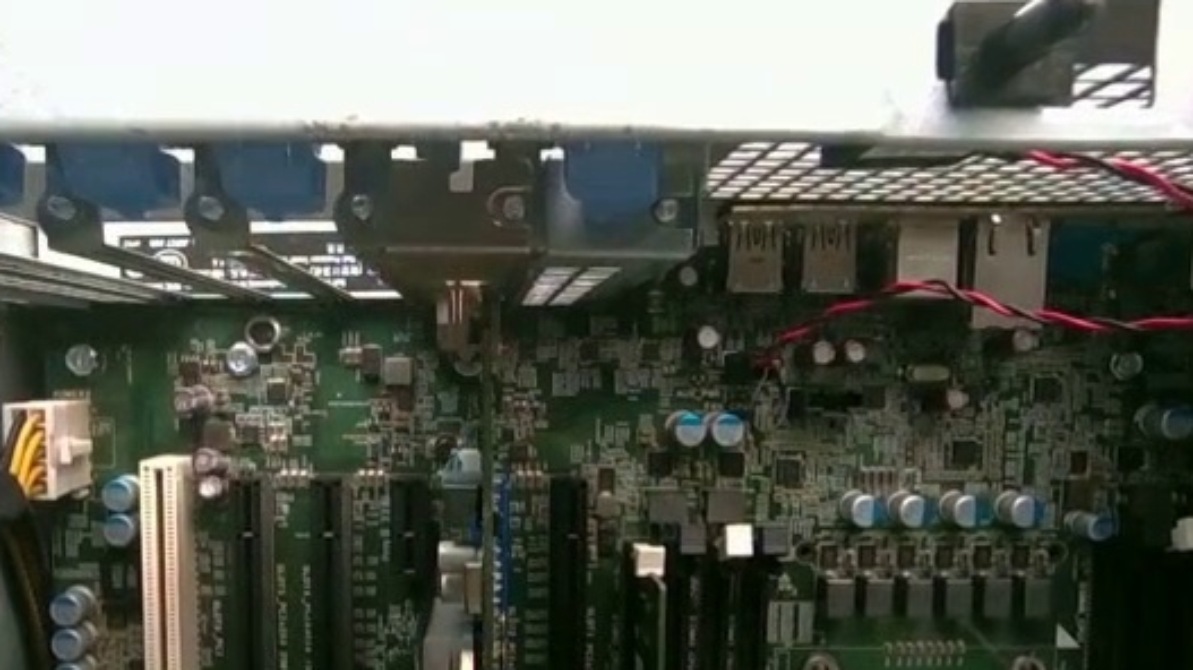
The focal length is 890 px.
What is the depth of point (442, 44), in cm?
7.8
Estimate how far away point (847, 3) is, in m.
0.08
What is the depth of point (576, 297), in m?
0.20
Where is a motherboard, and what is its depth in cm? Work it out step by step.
Pixel: (711, 535)
Endpoints: (53, 521), (1089, 566)
Size in pixels = sqrt((1089 - 53)^2 + (566 - 521)^2) = 1037 px
Real size ≈ 27.3 cm
Distance = focal length * real size / size in pixels = 890 * 27.3 / 1037 = 23.4 cm
